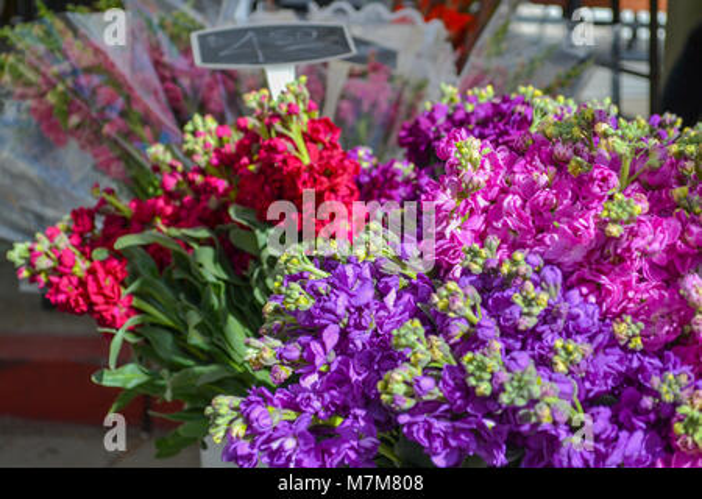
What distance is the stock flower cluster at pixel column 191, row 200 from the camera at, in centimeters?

Somewhere near 114.7 centimeters.

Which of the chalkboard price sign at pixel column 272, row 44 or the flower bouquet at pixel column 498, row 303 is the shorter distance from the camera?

The flower bouquet.

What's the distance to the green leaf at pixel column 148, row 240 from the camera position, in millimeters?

Around 1105 millimeters.

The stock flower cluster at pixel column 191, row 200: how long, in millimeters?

It measures roughly 287 millimeters.

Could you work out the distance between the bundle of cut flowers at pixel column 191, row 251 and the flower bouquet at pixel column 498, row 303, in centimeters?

I get 40.0 centimeters.

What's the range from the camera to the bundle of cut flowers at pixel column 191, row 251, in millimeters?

Looks like 1142 millimeters.

